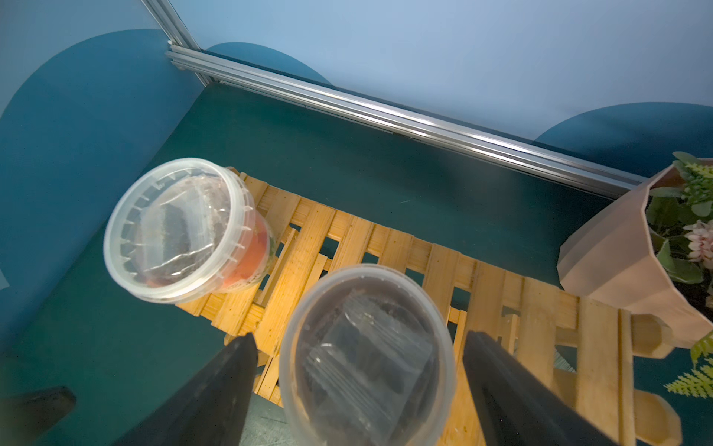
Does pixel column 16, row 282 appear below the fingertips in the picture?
no
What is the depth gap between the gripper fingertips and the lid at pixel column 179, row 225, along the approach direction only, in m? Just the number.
0.044
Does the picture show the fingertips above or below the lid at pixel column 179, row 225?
below
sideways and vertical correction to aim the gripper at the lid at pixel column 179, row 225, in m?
0.089 to the left and 0.026 up
